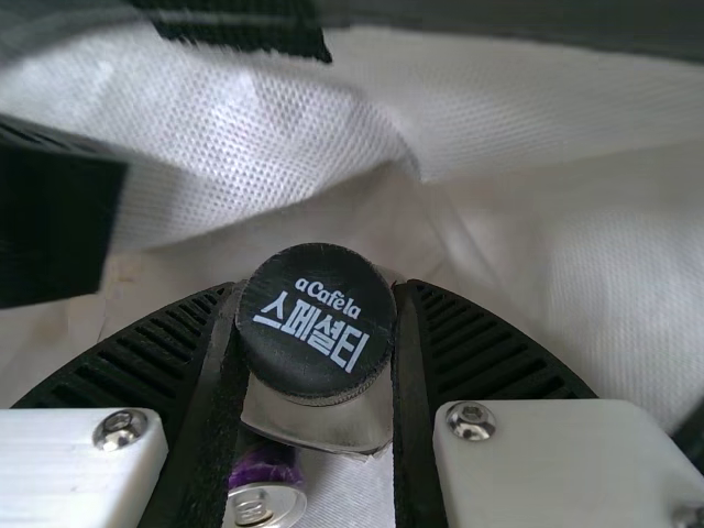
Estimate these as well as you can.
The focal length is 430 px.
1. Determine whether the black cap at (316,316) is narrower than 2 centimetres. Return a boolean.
false
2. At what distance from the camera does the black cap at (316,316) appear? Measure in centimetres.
9.8 centimetres
